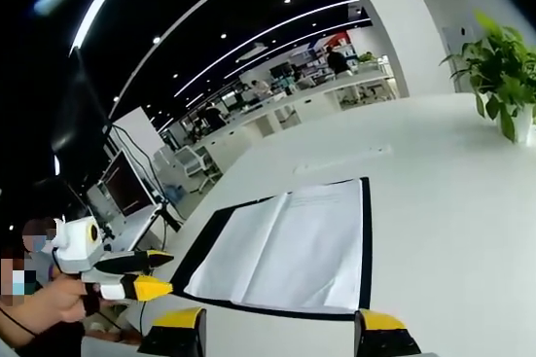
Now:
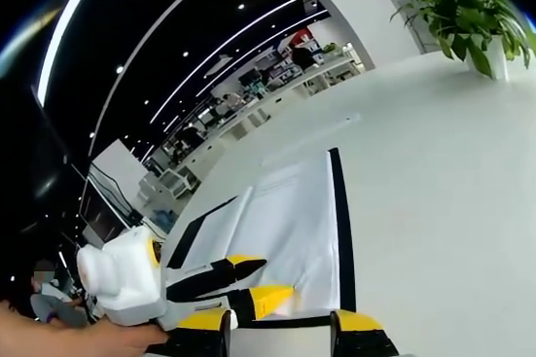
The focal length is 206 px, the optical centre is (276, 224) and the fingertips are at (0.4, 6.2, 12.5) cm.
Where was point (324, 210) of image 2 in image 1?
[353, 233]
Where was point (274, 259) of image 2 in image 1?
[308, 264]
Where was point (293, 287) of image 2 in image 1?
[322, 288]
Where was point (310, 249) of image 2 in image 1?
[340, 262]
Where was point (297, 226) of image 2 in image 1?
[329, 241]
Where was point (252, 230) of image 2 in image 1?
[287, 235]
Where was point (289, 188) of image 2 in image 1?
[323, 205]
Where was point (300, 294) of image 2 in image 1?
[328, 294]
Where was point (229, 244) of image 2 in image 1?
[265, 243]
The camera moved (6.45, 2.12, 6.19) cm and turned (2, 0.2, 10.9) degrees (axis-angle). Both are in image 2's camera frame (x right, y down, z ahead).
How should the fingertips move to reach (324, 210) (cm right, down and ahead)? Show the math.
In image 1: (353, 233)
Lens distortion: too large to triangulate
Estimated depth ≈ 26.0 cm
Right of the camera = (x − centre x) × depth / focal length = (324 − 276) × 26.0 / 206 = 6.1 cm
Down from the camera = (y − centre y) × depth / focal length = (210 − 224) × 26.0 / 206 = -1.8 cm
From the fingertips = (right, down, depth) − fingertips = (6.1, -1.8, 26.0) − (0.4, 6.2, 12.5) = (5.7, -8.0, 13.5) cm
Is that point where the fingertips would close? no
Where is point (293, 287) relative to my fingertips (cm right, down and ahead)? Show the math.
In image 1: (322, 288)
Lens distortion: too large to triangulate
Estimated depth ≈ 20.4 cm
Right of the camera ≈ 1.8 cm
Down from the camera ≈ 6.5 cm
From the fingertips = (right, down, depth) − fingertips = (1.8, 6.5, 20.4) − (0.4, 6.2, 12.5) = (1.4, 0.3, 7.9) cm
Is that point where the fingertips would close? no
